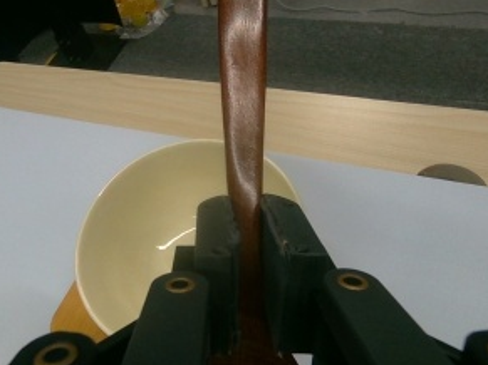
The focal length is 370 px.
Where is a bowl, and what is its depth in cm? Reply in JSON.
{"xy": [140, 221], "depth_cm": 23.0}
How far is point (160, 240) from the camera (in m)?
0.239
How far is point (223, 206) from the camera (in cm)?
9.8
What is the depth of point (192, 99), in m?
0.369
